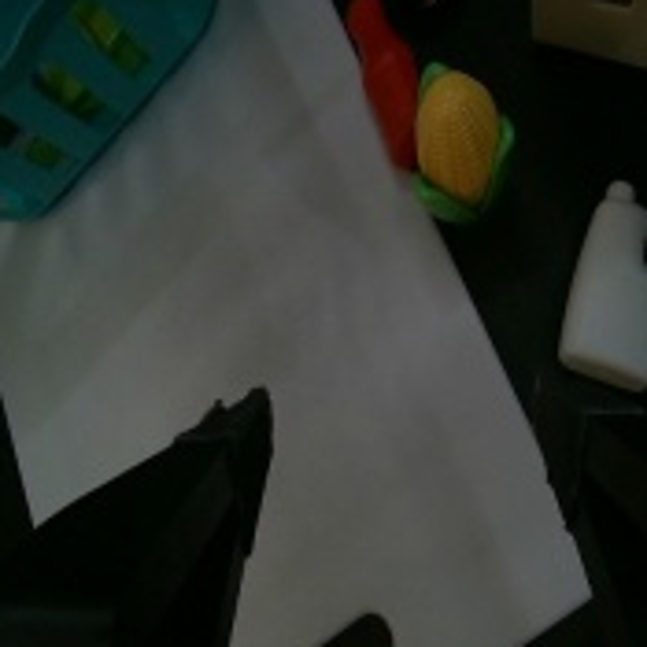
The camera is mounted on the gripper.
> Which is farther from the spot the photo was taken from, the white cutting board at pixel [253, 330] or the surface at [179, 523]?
the white cutting board at pixel [253, 330]
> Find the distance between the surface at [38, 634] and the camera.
7.3 centimeters
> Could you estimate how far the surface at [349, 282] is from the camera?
32.9 centimeters
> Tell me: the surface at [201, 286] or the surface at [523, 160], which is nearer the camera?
the surface at [523, 160]
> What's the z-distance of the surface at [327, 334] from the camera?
32.8 centimeters
